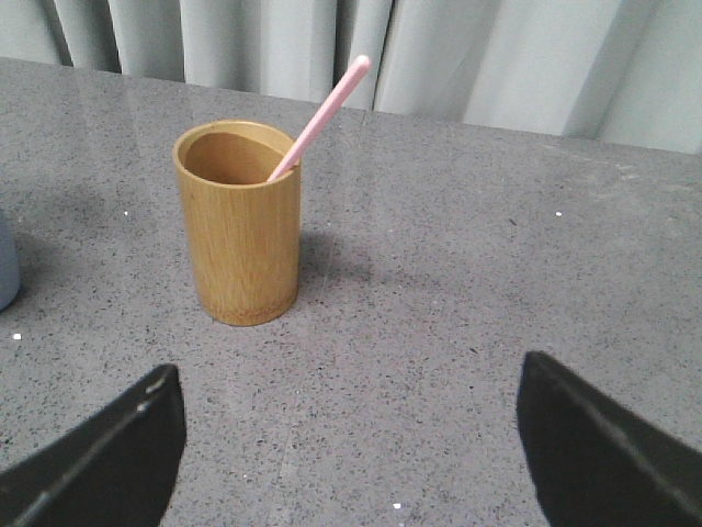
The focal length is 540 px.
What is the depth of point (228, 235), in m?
0.342
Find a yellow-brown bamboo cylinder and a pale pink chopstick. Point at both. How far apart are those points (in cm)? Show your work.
Yellow-brown bamboo cylinder: pixel (242, 219), depth ~ 33.3 cm
Pale pink chopstick: pixel (359, 68), depth ~ 27.1 cm
Offset in the image plane ~ 10.0 cm
Depth offset = 33.3 - 27.1 = 6.2 cm
Total distance = sqrt(offset in the image plane**2 + depth offset**2) = sqrt(10.0**2 + 6.2**2) = 11.8 cm
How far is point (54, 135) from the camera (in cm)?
57.5
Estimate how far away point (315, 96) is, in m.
0.678
